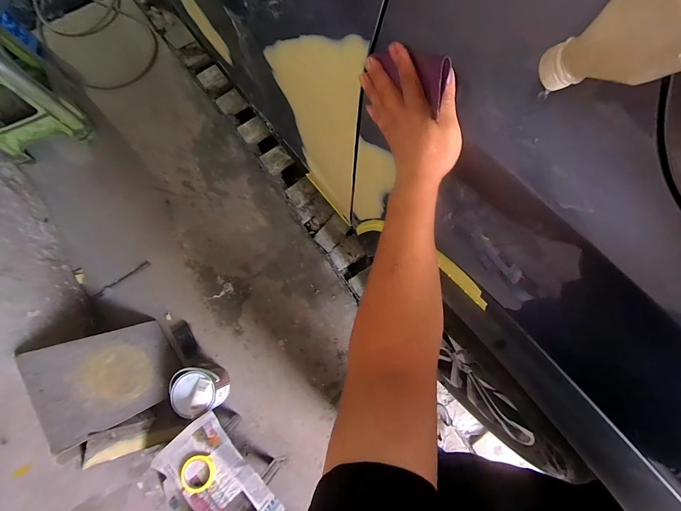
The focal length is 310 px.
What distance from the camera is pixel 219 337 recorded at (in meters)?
1.319

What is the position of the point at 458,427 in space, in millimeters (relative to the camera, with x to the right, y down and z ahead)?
(490, 717, 1276)

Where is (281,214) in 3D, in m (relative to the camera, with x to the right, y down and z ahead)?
(-0.284, -0.198, 1.484)

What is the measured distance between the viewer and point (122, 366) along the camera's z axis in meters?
1.121

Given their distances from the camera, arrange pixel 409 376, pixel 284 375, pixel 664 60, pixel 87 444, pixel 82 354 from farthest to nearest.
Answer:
pixel 284 375
pixel 82 354
pixel 87 444
pixel 409 376
pixel 664 60

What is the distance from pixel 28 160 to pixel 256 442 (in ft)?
5.602

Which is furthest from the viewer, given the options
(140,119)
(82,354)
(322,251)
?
(140,119)

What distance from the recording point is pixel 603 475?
47.7cm

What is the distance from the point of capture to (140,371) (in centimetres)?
117.2

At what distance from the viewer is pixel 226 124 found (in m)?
1.667

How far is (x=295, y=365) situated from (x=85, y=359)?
738 millimetres

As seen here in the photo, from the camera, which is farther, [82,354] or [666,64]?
[82,354]

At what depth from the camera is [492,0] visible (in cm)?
28.2

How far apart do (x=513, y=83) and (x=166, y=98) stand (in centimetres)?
192.3

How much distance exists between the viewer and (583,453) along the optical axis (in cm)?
48.5

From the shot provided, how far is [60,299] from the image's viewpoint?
1209mm

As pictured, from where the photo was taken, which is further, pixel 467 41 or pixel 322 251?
pixel 322 251

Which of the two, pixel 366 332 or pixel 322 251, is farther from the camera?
pixel 322 251

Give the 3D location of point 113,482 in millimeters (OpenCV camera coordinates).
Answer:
(-696, 696, 941)

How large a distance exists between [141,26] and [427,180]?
2523mm

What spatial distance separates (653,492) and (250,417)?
3.930ft

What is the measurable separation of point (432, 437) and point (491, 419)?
0.922m

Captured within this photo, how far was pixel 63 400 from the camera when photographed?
934mm
